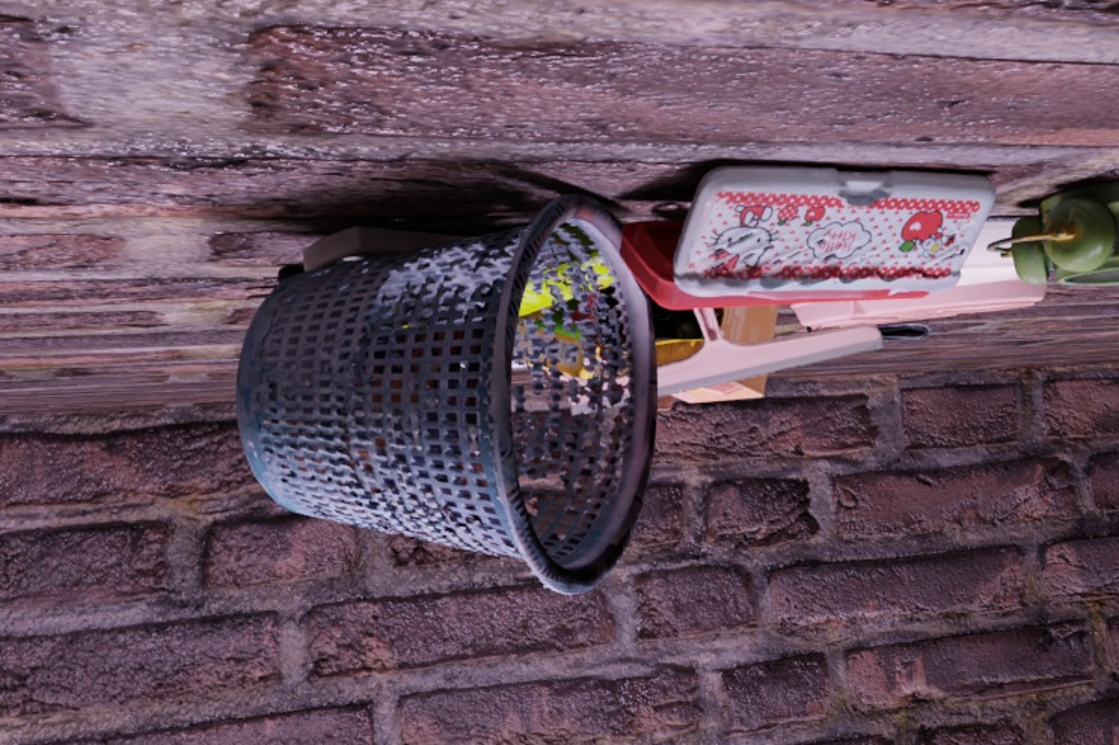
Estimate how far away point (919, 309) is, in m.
1.221
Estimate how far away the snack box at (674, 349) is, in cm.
115.3
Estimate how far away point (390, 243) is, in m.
0.899
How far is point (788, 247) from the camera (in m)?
0.766
